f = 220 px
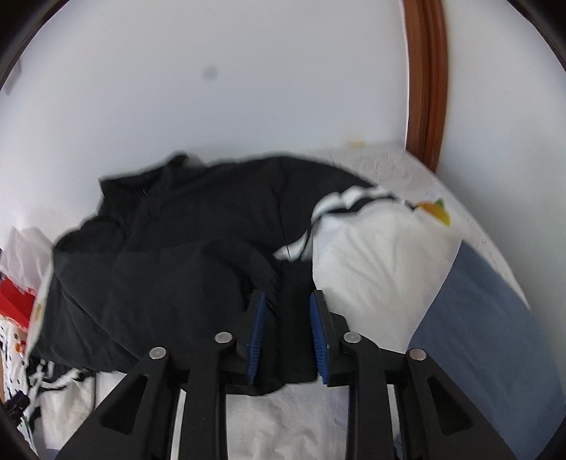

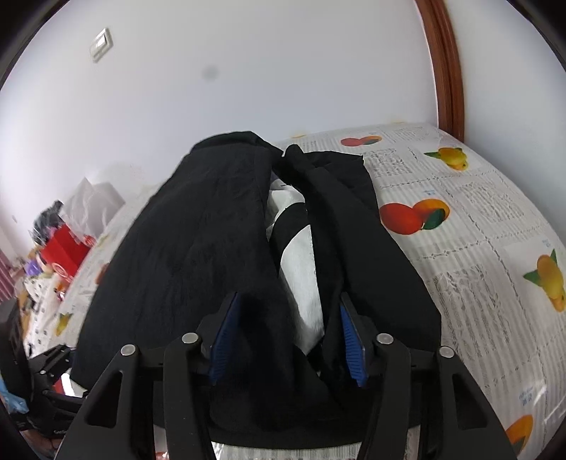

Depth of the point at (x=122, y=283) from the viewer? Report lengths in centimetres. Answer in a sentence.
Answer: Along the camera's viewing axis, the point at (x=122, y=283) is 16.2 centimetres out.
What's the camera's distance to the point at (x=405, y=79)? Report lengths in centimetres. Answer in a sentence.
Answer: Seen from the camera, the point at (x=405, y=79) lies at a depth of 34.1 centimetres.
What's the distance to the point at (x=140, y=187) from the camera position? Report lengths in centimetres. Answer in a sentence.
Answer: In this image, the depth of the point at (x=140, y=187) is roughly 55.9 centimetres.
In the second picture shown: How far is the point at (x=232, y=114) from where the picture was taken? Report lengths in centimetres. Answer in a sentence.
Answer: The point at (x=232, y=114) appears at a camera distance of 43.2 centimetres.
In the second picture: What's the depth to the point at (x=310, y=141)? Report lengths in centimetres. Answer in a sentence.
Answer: The depth at the point at (x=310, y=141) is 42.4 centimetres.
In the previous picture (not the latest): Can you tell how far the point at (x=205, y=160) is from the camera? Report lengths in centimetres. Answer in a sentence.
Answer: The point at (x=205, y=160) has a depth from the camera of 34.4 centimetres.
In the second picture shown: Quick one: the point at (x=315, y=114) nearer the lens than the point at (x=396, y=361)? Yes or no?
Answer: no
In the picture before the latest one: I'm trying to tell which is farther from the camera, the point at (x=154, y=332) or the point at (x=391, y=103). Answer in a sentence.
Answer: Of the point at (x=154, y=332) and the point at (x=391, y=103), the one with the larger depth is the point at (x=391, y=103).
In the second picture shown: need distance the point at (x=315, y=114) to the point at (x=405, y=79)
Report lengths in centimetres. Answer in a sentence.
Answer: In the real scene, the point at (x=315, y=114) and the point at (x=405, y=79) are separated by 24.0 centimetres, point to point.
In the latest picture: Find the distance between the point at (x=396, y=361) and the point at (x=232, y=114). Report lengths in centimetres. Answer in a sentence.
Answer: Between the point at (x=396, y=361) and the point at (x=232, y=114), the distance is 52.6 centimetres.
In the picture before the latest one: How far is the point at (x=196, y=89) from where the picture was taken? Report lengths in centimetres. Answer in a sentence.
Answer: The camera sees the point at (x=196, y=89) at a depth of 25.3 centimetres.
